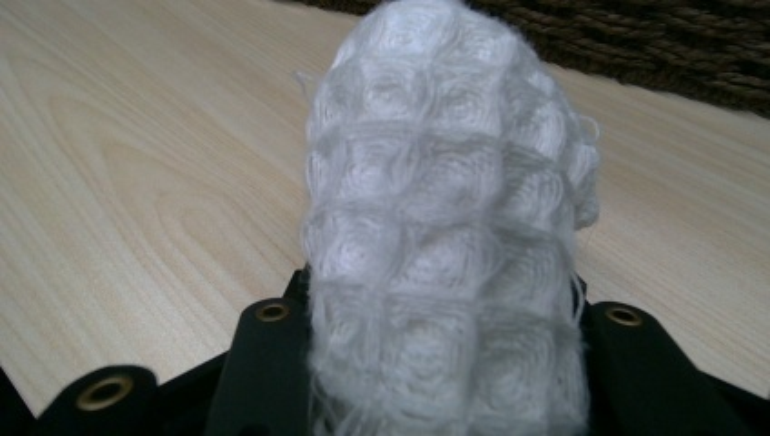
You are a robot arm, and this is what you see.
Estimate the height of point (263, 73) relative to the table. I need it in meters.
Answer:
about 0.000 meters
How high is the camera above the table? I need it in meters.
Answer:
about 0.127 meters
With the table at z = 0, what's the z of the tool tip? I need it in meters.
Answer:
about 0.023 meters
